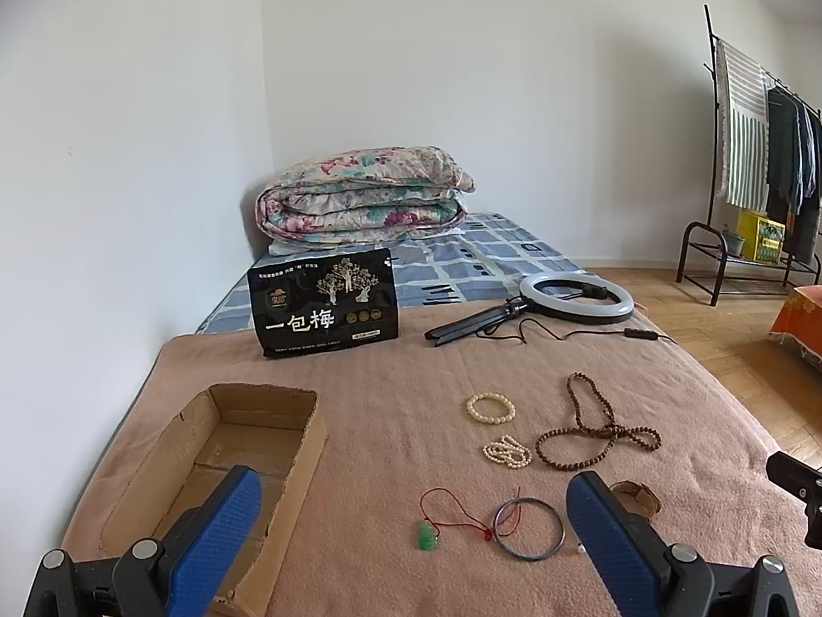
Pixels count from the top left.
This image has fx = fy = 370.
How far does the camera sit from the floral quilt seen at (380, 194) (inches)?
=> 45.5 in
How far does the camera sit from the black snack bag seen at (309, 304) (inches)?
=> 22.7 in
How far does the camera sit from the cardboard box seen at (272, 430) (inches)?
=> 17.4 in
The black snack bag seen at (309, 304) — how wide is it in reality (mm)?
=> 153 mm
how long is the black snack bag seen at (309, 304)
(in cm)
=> 23.4 cm
